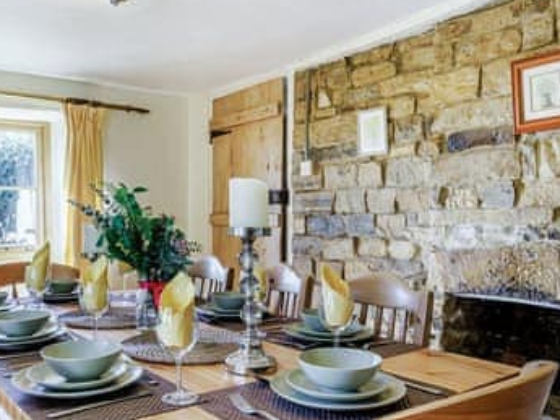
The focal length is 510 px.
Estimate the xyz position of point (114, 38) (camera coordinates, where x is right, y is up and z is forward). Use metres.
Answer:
(-0.98, 1.01, 2.88)

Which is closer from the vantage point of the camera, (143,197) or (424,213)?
(424,213)

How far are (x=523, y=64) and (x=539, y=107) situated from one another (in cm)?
21

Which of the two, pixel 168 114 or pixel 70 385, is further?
pixel 168 114

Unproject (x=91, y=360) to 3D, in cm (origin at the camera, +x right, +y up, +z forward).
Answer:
(-42, -34, 108)

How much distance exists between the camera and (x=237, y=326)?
179 cm

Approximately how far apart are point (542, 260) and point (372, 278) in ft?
2.60

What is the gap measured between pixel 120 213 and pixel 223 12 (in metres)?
1.46

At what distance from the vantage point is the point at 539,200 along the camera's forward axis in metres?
2.35

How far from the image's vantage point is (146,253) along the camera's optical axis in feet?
5.28

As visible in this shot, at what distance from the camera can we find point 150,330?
1.67 m

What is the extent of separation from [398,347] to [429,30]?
1.83 metres

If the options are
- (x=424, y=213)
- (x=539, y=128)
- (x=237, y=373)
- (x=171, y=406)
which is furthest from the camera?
(x=424, y=213)

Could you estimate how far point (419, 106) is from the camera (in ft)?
9.27

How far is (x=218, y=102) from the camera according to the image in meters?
4.22

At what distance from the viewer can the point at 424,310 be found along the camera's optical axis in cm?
176

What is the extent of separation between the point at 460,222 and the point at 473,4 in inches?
41.0

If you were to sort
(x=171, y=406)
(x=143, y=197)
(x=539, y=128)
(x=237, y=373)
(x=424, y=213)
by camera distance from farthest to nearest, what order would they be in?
(x=143, y=197) → (x=424, y=213) → (x=539, y=128) → (x=237, y=373) → (x=171, y=406)

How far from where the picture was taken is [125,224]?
5.19 feet

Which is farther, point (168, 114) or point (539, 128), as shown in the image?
point (168, 114)

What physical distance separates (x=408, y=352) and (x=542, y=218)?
1.13 meters

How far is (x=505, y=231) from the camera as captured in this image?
96.7 inches

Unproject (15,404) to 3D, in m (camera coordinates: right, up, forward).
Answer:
(-0.57, -0.42, 1.01)
